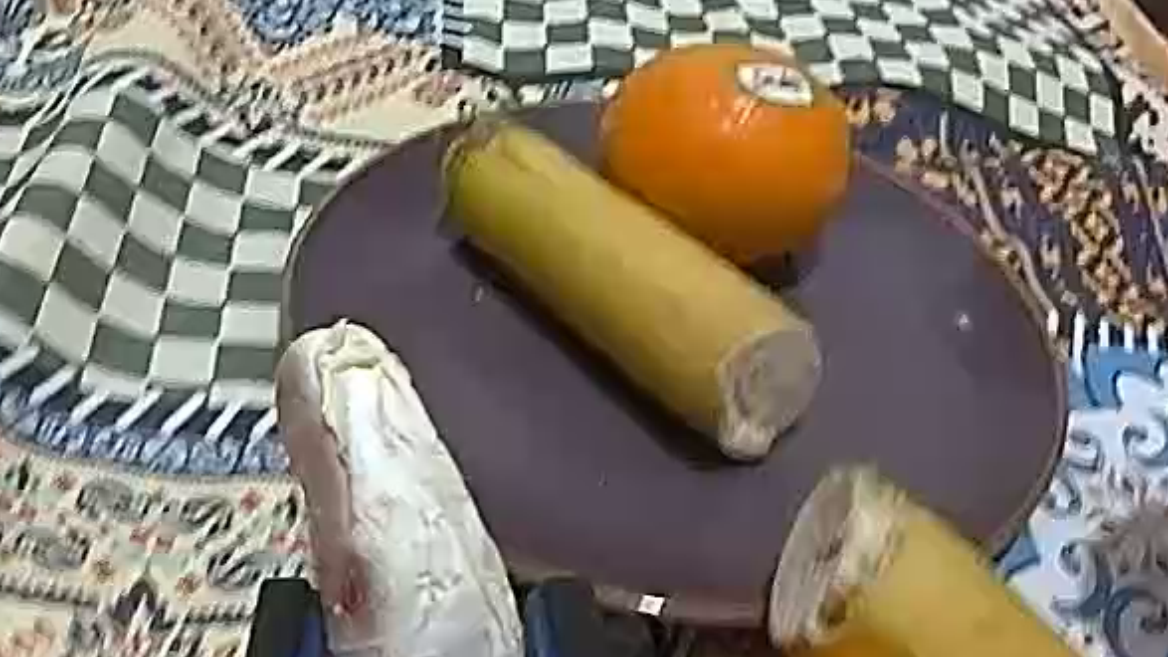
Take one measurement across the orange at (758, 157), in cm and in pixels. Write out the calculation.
Actual span ≈ 6.4 cm
Edge pixels: (630, 70), (833, 208)
Span in pixels = √((833 − 630)² + (208 − 70)²) = 245 px
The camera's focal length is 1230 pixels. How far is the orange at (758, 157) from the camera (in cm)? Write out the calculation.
Distance = focal length × actual span ÷ span in pixels = 1230 × 6.4 ÷ 245 = 32.1 cm
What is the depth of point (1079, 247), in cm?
34.4
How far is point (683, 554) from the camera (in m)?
0.244
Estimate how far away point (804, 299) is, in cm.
31.6
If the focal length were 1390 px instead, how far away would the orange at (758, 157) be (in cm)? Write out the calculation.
Distance = focal length × actual span ÷ span in pixels = 1390 × 6.4 ÷ 245 = 36.3 cm
